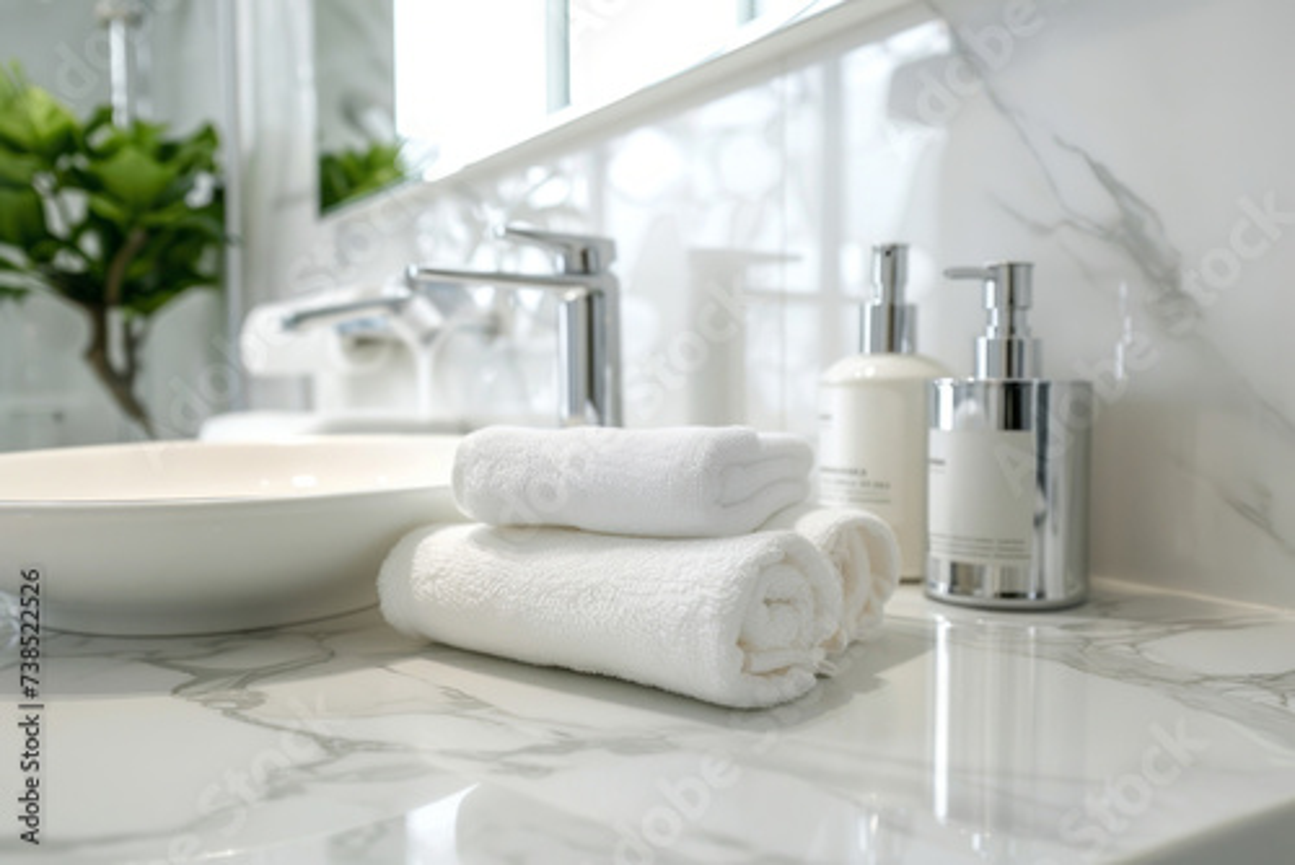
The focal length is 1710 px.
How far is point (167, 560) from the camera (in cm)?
82.7
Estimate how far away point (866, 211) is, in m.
1.061
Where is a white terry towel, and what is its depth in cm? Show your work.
Pixel: (622, 607)
Opposite edges: (379, 576), (835, 628)
Size in the image = √((835 - 379)² + (628 - 576)²) = 459 px
Actual size ≈ 20.3 cm
Distance = focal length × actual size / size in the image = 1710 × 20.3 / 459 = 75.6 cm
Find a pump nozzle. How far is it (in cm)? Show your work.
Pixel: (1006, 319)
Opposite edges: (998, 262), (1013, 376)
Size in the image = √((1013 - 998)² + (376 - 262)²) = 115 px
Actual size ≈ 5.9 cm
Distance = focal length × actual size / size in the image = 1710 × 5.9 / 115 = 87.7 cm
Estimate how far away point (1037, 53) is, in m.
0.950
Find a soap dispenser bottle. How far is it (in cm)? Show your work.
Pixel: (1008, 464)
Opposite edges: (1006, 262), (1008, 607)
Size in the image = √((1008 - 1006)² + (607 - 262)²) = 345 px
Actual size ≈ 17.5 cm
Distance = focal length × actual size / size in the image = 1710 × 17.5 / 345 = 86.7 cm
